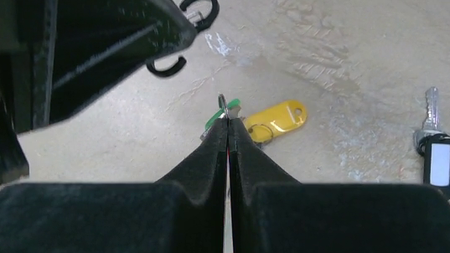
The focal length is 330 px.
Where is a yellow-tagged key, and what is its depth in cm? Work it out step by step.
Location: (283, 118)
Edge pixels: (271, 107), (282, 134)
Size in pixels = sqrt((282 - 271)**2 + (134 - 107)**2) = 29 px
True size ~ 2.1 cm
Distance = focal length * true size / size in pixels = 330 * 2.1 / 29 = 23.9 cm
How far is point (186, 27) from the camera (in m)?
0.15
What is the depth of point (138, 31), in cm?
12.4
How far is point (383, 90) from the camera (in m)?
0.25
